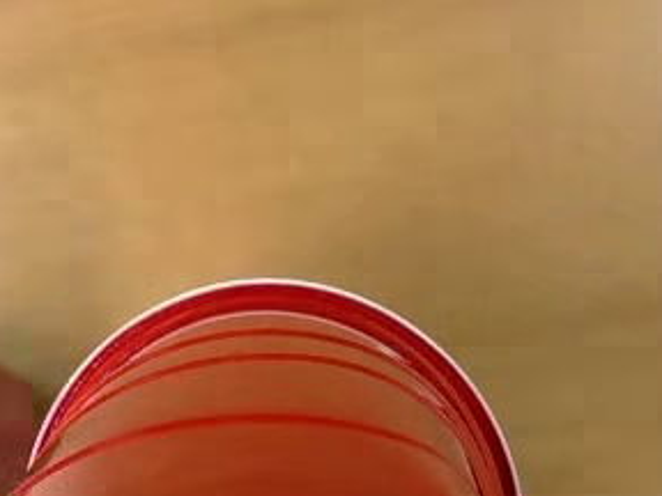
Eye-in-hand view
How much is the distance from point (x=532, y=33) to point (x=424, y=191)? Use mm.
62 mm
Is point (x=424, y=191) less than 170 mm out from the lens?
Nope
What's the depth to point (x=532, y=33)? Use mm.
296 mm
